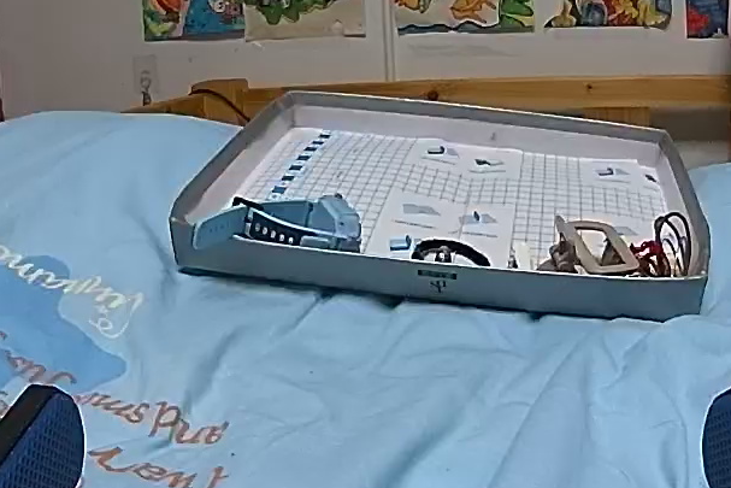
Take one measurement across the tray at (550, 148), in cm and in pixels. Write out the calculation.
Physical size ≈ 37.5 cm
Edges: (200, 173), (707, 233)
Apparent size = √((707 − 200)² + (233 − 173)²) = 511 px
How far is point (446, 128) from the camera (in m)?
0.67
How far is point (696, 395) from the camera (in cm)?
31.0
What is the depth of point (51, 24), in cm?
160.0
